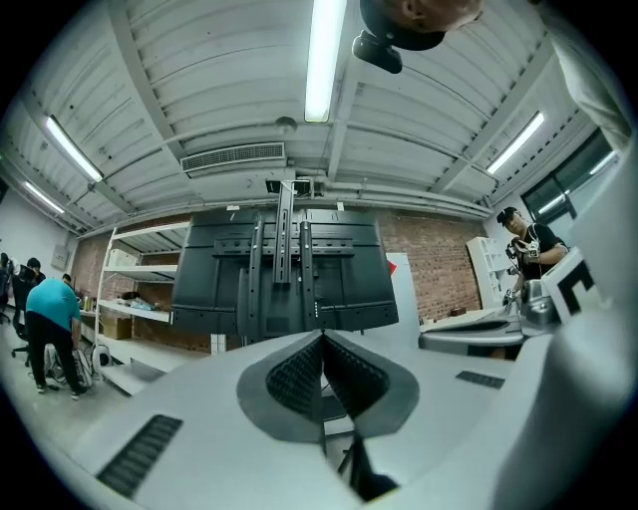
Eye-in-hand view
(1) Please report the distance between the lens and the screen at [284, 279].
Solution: Close to 23.4in.
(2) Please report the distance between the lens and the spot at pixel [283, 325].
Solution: Close to 22.7in.
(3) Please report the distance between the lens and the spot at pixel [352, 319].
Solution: Close to 25.2in.
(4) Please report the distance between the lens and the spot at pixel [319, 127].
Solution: Close to 52.6in.
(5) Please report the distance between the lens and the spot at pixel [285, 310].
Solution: Close to 23.6in.
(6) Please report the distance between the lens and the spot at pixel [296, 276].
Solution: Close to 26.0in.
